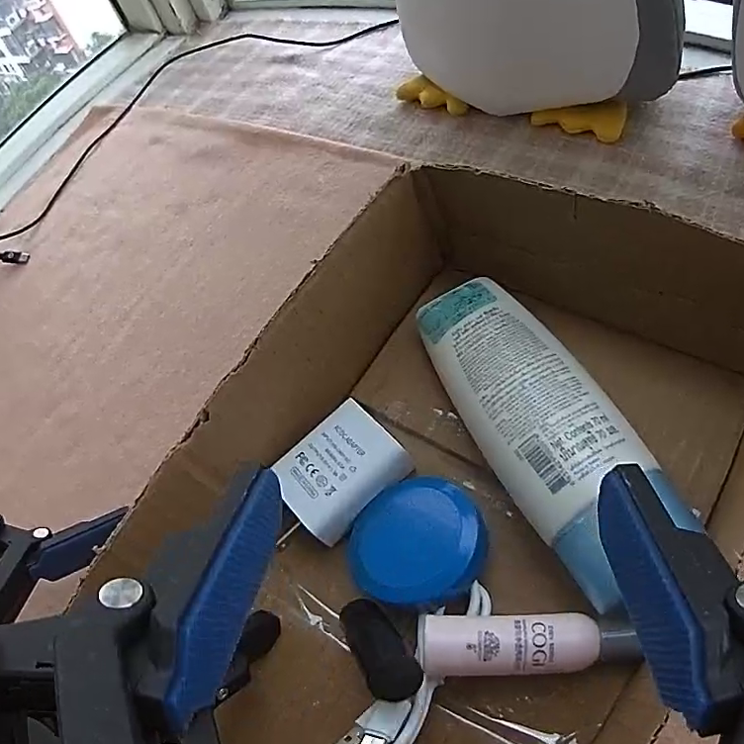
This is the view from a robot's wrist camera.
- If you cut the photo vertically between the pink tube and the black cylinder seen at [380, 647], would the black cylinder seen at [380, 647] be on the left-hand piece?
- Yes.
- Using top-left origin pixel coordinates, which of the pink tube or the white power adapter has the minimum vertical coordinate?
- The white power adapter.
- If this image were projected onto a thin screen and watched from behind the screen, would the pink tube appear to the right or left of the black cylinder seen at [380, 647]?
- Left.
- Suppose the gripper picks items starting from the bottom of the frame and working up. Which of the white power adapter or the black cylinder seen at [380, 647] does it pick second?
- The white power adapter.
